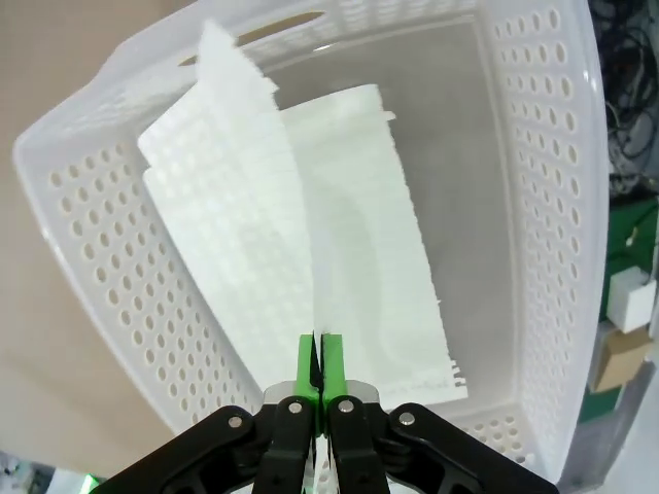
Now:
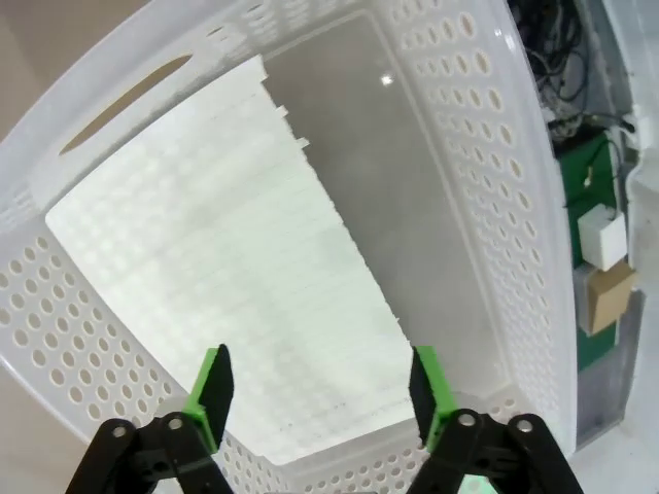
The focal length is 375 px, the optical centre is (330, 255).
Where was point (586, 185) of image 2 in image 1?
[627, 244]
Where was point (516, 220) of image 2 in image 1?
[563, 235]
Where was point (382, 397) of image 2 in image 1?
[395, 380]
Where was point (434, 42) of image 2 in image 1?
[527, 61]
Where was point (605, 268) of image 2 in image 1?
[625, 330]
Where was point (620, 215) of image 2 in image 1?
[652, 282]
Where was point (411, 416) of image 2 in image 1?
hidden
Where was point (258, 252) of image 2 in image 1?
[323, 210]
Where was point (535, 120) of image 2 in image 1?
[601, 146]
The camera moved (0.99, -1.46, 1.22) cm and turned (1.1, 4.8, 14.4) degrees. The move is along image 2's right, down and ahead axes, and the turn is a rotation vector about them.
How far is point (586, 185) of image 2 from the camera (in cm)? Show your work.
In image 1: (627, 244)
Lens distortion: too large to triangulate
Estimated depth ~ 95.2 cm
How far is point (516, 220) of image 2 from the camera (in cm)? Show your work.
In image 1: (563, 235)
Lens distortion: too large to triangulate
Estimated depth ~ 13.0 cm
